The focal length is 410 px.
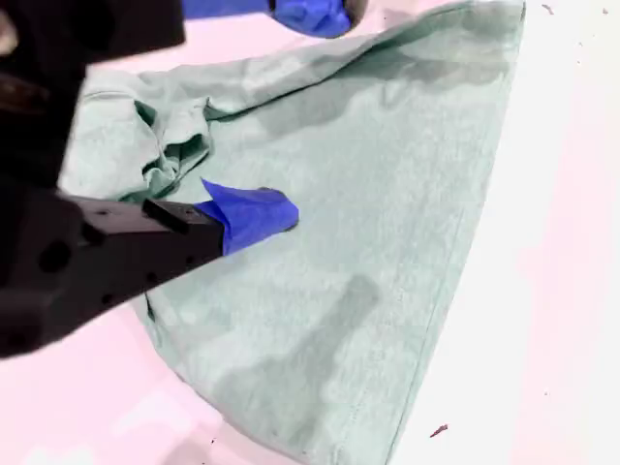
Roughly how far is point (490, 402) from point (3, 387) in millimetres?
218

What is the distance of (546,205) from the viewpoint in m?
0.167

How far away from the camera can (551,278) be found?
15.6 cm

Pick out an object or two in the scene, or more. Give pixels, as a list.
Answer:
- tshirt [368, 194]

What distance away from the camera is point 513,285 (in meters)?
0.157

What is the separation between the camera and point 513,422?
140 millimetres

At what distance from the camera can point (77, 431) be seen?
18.1 centimetres

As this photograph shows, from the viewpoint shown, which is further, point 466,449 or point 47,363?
point 47,363

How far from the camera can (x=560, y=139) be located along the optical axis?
0.179 meters

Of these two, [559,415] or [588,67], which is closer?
[559,415]

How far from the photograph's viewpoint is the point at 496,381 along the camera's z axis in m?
0.145

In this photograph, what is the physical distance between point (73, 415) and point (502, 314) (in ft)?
0.605

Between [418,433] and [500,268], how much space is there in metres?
0.070

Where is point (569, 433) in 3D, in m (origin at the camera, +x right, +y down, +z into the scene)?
(0.075, 0.072, 0.135)

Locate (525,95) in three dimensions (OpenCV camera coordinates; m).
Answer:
(0.085, -0.063, 0.187)

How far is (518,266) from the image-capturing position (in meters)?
0.159

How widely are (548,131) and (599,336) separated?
93 millimetres
